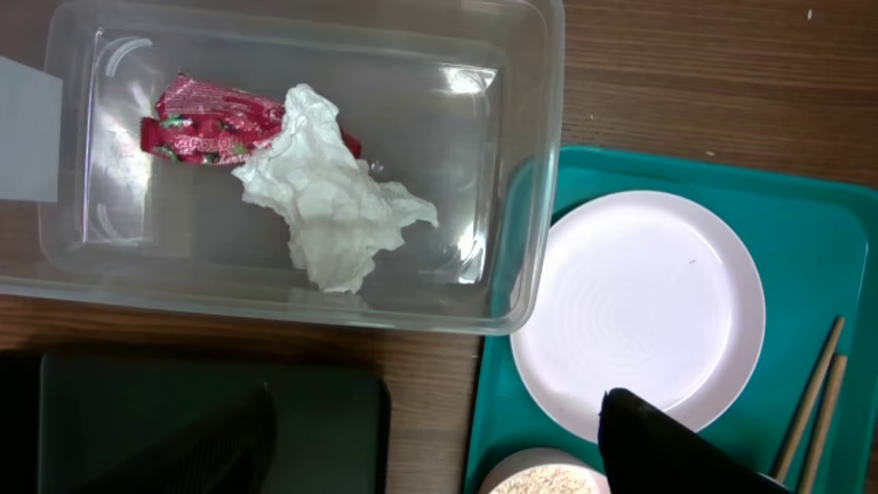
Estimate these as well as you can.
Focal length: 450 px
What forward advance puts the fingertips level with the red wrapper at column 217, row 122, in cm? 20.9
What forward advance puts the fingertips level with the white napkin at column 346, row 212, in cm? 19.5
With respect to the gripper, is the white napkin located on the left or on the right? left
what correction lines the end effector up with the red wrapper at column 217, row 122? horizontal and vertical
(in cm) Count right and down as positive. (-13.7, -2.1)
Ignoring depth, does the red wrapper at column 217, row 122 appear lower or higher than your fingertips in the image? higher
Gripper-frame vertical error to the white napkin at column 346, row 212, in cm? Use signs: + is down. 3.2
